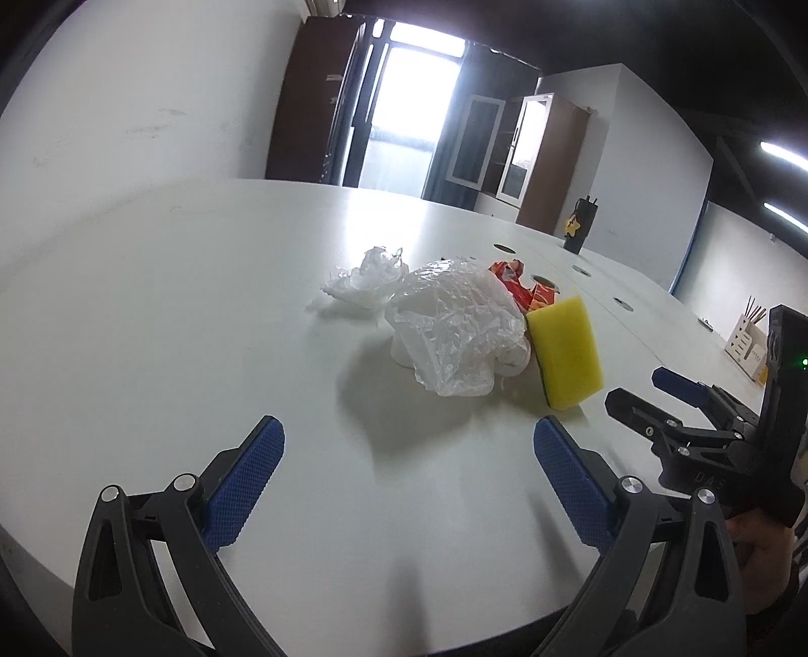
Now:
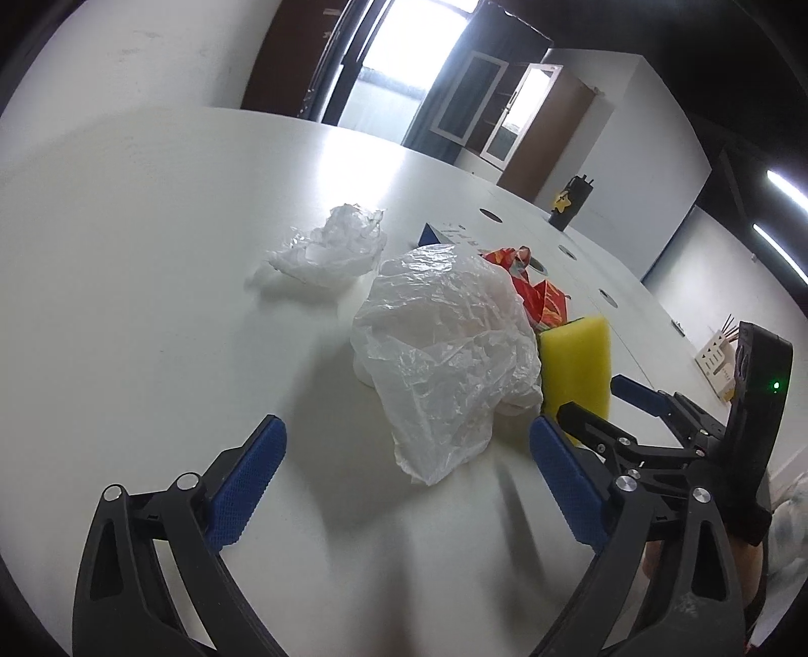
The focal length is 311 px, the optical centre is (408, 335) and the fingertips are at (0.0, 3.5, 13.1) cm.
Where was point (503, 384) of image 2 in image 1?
[490, 338]
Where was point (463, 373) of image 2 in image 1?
[457, 328]
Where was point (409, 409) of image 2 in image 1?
[422, 347]
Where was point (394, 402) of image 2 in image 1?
[412, 345]
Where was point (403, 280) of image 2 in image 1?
[415, 280]
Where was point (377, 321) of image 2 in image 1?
[400, 304]
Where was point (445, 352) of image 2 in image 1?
[443, 315]
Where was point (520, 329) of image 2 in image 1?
[504, 307]
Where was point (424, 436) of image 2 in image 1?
[433, 365]
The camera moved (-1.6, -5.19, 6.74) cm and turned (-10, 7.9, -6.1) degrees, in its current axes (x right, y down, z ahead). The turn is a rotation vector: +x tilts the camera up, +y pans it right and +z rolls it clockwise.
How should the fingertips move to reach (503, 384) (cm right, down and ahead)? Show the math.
Same point in image 1: (490, 338)
Lens distortion: small
Corrected for the turn = (490, 338) rotated by (10, -7.9, 6.1) degrees = (448, 290)
Disparity in y = 290 − 384 = -94 px
Pixels from centre = 290 − 335 = -45 px
Depth = (focal length × move down − pixels from centre × move ahead) / disparity = (311 × (-5.19) − (-45) × 6.74) / (-94) = (-1614.09 − (-303.3)) / (-94) = -1310.79 / (-94) = 13.9 cm
Right of the camera ≈ 4.4 cm
Down from the camera ≈ 2.3 cm
Offset = (right, down, depth) − fingertips = (4.4, 2.3, 13.9) − (0.0, 3.5, 13.1) = (4.4, -1.2, 0.8) cm
Between the fingers? maybe
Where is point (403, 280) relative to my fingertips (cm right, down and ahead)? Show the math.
Same point in image 1: (415, 280)
Lens distortion: small
Corrected for the turn = (415, 280) rotated by (10, -7.9, 6.1) degrees = (380, 220)
Disparity in y = 220 − 280 = -60 px
Pixels from centre = 220 − 335 = -115 px
Depth = (focal length × move down − pixels from centre × move ahead) / disparity = (311 × (-5.19) − (-115) × 6.74) / (-60) = (-1614.09 − (-775.1)) / (-60) = -838.99 / (-60) = 14.0 cm
Right of the camera = (x − centre x) × depth / focal length = (403 − 408) × 14.0 / 311 = -0.2 cm
Down from the camera = (y − centre y) × depth / focal length = (280 − 335) × 14.0 / 311 = -2.5 cm
Offset = (right, down, depth) − fingertips = (-0.2, -2.5, 14.0) − (0.0, 3.5, 13.1) = (-0.2, -6.0, 0.9) cm
Between the fingers? no
